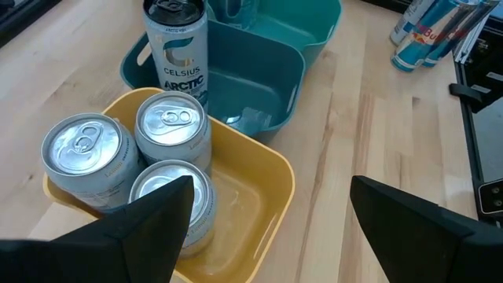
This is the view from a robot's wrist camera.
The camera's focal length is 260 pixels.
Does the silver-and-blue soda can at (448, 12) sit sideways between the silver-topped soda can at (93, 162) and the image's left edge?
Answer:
no
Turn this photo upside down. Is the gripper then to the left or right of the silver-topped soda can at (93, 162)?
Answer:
left
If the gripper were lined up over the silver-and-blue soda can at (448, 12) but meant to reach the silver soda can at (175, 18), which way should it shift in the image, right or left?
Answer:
left
